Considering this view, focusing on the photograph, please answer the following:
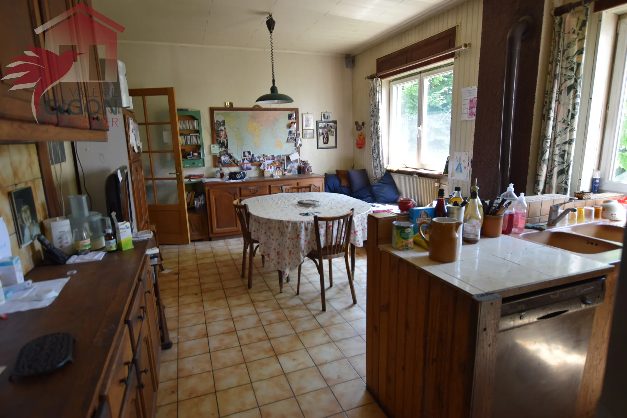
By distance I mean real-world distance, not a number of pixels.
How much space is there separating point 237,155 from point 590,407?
4.59 metres

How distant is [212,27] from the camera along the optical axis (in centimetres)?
393

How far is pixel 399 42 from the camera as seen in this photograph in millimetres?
4379

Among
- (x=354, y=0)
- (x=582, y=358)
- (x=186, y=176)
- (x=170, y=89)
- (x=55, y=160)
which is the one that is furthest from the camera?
(x=186, y=176)

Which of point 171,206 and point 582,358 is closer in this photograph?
point 582,358

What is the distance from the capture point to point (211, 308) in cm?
281

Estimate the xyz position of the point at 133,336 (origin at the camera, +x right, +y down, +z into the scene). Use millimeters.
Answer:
(-674, 479, 1260)

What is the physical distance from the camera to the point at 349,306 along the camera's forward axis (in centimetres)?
280

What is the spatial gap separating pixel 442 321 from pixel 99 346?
114 centimetres

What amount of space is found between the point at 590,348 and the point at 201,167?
463 centimetres

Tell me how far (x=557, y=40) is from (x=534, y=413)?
2.45m

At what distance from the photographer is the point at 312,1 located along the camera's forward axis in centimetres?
324

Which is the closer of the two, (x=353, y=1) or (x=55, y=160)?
(x=55, y=160)

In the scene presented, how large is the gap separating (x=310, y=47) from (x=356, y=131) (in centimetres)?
147

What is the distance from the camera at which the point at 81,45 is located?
169 cm

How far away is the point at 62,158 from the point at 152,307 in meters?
1.10

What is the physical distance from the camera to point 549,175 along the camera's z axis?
2557 mm

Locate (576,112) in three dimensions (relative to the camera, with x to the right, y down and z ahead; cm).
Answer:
(188, -69, 241)

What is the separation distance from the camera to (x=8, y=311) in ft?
3.84

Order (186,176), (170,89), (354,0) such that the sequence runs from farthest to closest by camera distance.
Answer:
1. (186,176)
2. (170,89)
3. (354,0)

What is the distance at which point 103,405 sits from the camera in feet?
2.80

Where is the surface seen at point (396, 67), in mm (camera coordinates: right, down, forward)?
(1089, -1866, 4422)
